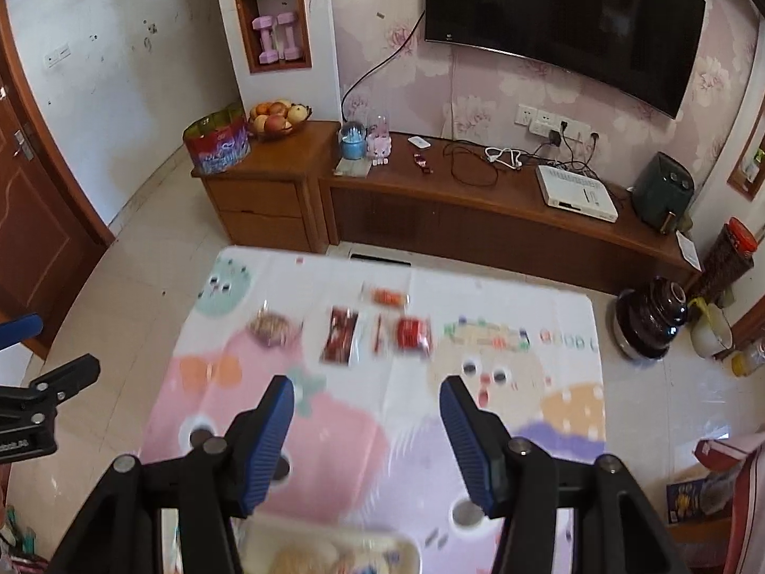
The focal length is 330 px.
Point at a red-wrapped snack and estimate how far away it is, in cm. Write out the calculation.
Pixel: (413, 335)
Edge pixels: (395, 333), (431, 338)
Size in the image = sqrt((431 - 395)^2 + (338 - 333)^2) = 36 px
Physical size ≈ 4.9 cm
Depth = focal length * physical size / size in the image = 330 * 4.9 / 36 = 44.9 cm
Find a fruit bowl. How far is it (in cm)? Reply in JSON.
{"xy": [298, 112], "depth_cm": 107.5}
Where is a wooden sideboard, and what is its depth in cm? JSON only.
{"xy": [265, 201], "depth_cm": 114.5}
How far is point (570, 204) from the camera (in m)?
0.995
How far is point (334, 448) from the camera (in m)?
0.371
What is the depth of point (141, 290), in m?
1.375
